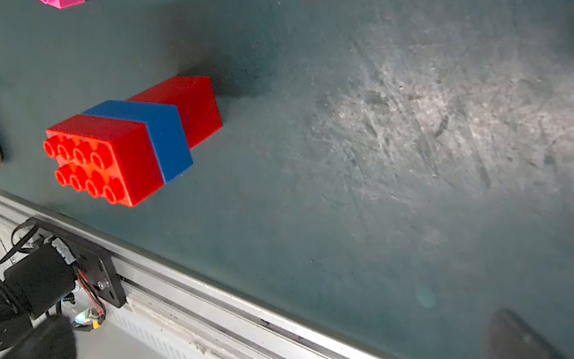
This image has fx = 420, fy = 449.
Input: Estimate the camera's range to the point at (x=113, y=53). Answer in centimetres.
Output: Approximately 28.3 centimetres.
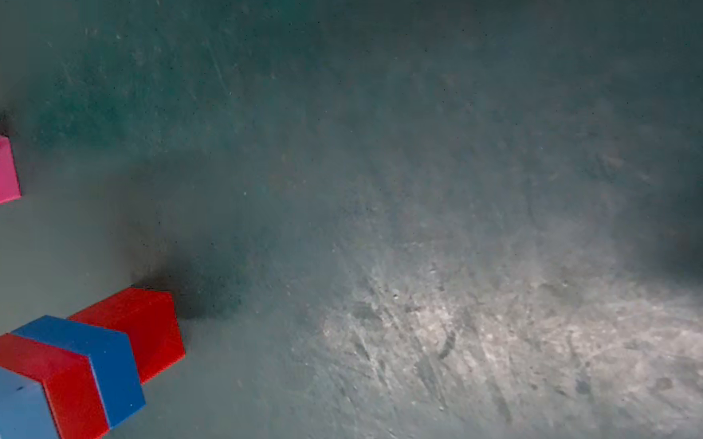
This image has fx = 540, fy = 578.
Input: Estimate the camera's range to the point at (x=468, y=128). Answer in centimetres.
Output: Approximately 16.1 centimetres.
